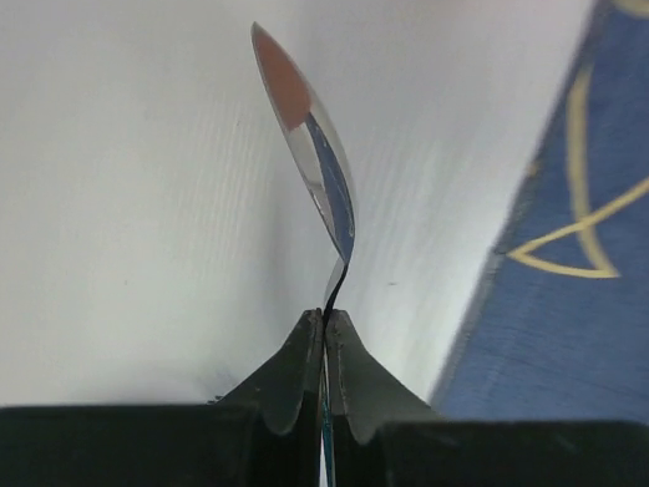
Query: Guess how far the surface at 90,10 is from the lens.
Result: 8.5 in
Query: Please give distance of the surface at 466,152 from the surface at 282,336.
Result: 5.1 in
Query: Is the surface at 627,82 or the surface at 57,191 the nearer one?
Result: The surface at 627,82
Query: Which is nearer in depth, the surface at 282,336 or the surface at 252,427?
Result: The surface at 252,427
